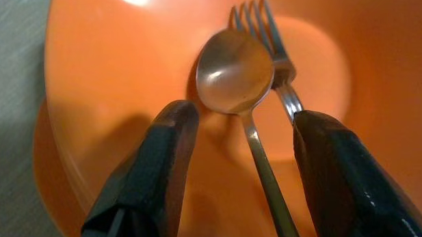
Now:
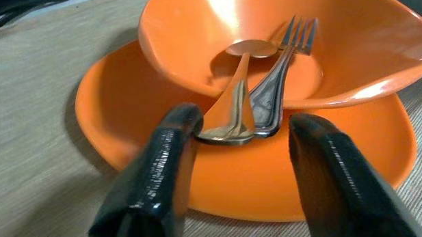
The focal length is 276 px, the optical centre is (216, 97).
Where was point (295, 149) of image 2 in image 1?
on the gripper
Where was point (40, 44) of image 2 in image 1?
out of view
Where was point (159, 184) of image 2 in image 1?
on the gripper
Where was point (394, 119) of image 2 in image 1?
out of view
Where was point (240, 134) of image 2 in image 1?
moved
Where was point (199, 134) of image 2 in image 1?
on the gripper
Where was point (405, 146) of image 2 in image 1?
out of view
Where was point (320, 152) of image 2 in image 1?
on the gripper
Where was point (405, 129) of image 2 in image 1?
out of view
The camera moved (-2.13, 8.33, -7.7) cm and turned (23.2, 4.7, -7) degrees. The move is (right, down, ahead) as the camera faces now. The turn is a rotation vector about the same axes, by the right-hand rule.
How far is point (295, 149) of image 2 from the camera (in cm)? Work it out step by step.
Match in image 1: it moves with the camera, so can't triangulate
Depth by eye ≈ 9.6 cm
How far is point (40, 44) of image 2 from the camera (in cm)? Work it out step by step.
Match in image 1: out of view, so can't triangulate
Depth by eye ≈ 28.4 cm
